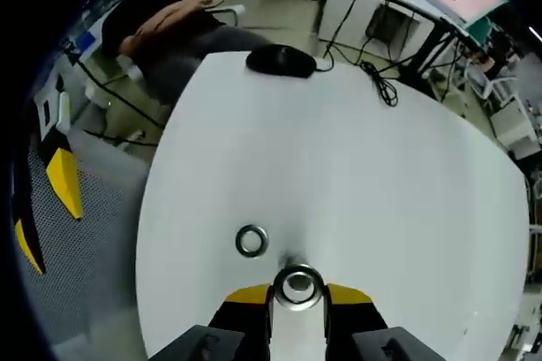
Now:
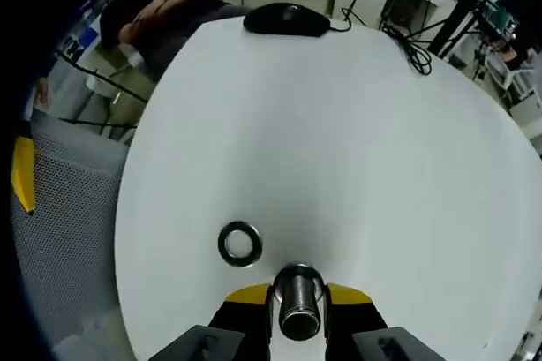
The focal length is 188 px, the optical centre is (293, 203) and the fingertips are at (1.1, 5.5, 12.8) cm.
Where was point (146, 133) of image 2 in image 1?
[167, 151]
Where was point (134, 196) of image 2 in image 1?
[158, 204]
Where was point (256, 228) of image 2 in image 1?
[264, 230]
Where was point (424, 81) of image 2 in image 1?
[393, 111]
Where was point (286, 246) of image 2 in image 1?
[288, 248]
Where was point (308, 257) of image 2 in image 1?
[309, 258]
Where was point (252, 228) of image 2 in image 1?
[261, 230]
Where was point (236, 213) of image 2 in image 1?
[248, 219]
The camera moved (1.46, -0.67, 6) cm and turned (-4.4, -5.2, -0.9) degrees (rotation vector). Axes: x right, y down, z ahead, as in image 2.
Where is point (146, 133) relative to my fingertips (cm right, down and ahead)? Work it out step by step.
Match in image 1: (167, 151)
Lens distortion: too large to triangulate
Estimated depth ≈ 15.2 cm
Right of the camera ≈ -16.5 cm
Down from the camera ≈ -7.8 cm
Offset = (right, down, depth) - fingertips = (-16.5, -7.8, 15.2) - (1.1, 5.5, 12.8) = (-17.6, -13.3, 2.4) cm
Between the fingers? no
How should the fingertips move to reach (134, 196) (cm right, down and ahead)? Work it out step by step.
Match in image 1: (158, 204)
Lens distortion: too large to triangulate
Estimated depth ≈ 14.5 cm
Right of the camera ≈ -16.8 cm
Down from the camera ≈ -0.7 cm
Offset = (right, down, depth) - fingertips = (-16.8, -0.7, 14.5) - (1.1, 5.5, 12.8) = (-17.9, -6.2, 1.7) cm
Between the fingers? no
